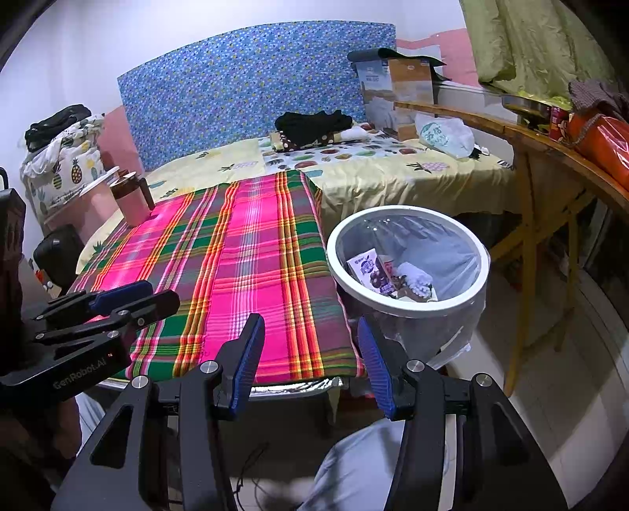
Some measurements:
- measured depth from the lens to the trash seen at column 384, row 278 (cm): 32.7
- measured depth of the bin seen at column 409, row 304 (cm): 24.0
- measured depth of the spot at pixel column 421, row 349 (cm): 26.8
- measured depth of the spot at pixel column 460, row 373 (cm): 59.5
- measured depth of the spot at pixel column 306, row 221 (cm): 41.2
